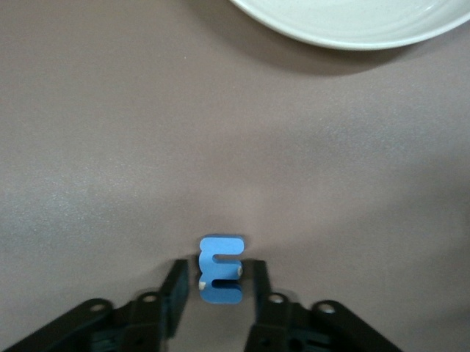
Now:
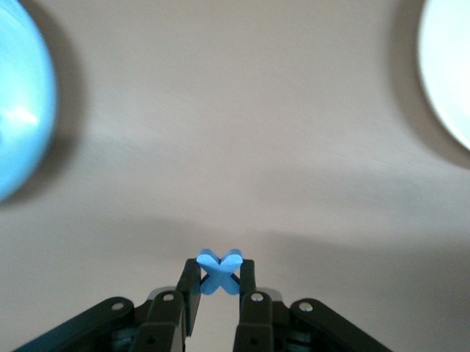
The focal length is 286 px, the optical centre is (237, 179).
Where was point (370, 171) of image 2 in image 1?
[203, 130]
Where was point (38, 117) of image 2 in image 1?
out of view
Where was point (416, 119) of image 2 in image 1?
[234, 34]
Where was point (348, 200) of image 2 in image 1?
[189, 182]
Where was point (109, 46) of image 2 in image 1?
out of view
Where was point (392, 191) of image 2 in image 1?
[245, 146]
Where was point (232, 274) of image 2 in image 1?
moved
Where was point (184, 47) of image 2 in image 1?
out of view
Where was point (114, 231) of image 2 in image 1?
out of view
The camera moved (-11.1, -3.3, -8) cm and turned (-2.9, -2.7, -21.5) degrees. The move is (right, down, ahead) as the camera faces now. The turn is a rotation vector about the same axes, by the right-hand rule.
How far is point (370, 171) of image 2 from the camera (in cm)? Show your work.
Match in image 1: (203, 130)
Lens distortion: small
Corrected for the turn = (203, 130) rotated by (2.9, 2.7, 21.5) degrees = (239, 109)
Parallax in x = 239 - 370 = -131 px
Pixels from centre = 239 - 237 = 2 px
Depth = (focal length × move right - pixels from centre × move ahead) / parallax = (286 × (-11.1) - 2 × (-8)) / (-131) = (-3174.6 - (-16)) / (-131) = -3158.6 / (-131) = 24.1 cm
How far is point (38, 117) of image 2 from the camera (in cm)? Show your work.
Match in image 1: out of view, so can't triangulate
Estimated depth ≈ 22.8 cm
